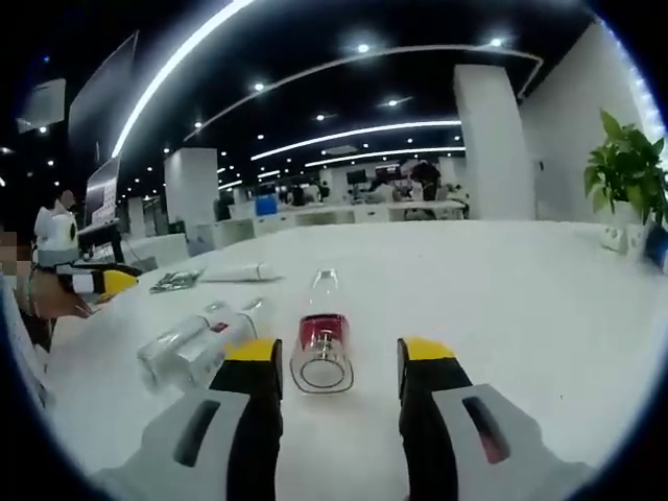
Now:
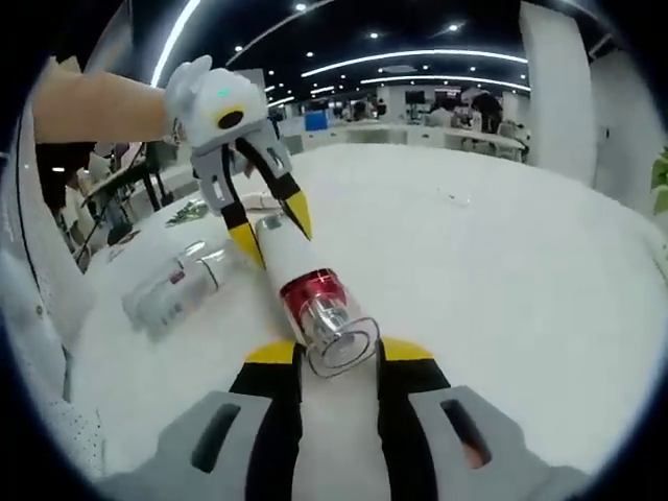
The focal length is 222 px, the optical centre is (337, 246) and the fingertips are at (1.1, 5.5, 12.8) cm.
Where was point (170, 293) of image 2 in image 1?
[214, 342]
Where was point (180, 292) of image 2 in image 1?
[221, 341]
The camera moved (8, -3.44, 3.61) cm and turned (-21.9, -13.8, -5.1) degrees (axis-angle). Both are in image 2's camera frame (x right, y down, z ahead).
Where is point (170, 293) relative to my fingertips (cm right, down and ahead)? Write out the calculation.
Match in image 1: (214, 342)
Lens distortion: too large to triangulate
Depth ≈ 14.6 cm
Right of the camera ≈ -14.2 cm
Down from the camera ≈ 4.1 cm
Offset = (right, down, depth) - fingertips = (-14.2, 4.1, 14.6) - (1.1, 5.5, 12.8) = (-15.3, -1.4, 1.8) cm
Between the fingers? no
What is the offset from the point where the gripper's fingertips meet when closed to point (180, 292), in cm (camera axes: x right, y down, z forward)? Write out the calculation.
Match in image 1: (221, 341)
Lens distortion: too large to triangulate
Depth ≈ 15.1 cm
Right of the camera ≈ -13.5 cm
Down from the camera ≈ 4.0 cm
Offset = (right, down, depth) - fingertips = (-13.5, 4.0, 15.1) - (1.1, 5.5, 12.8) = (-14.6, -1.5, 2.3) cm
Between the fingers? no
